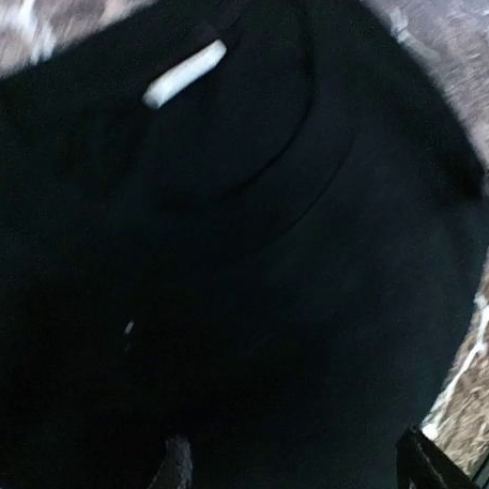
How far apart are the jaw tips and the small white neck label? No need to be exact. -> 5 inches.
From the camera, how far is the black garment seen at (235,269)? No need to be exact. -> 5 inches.
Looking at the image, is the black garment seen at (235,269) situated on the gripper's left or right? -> Left.
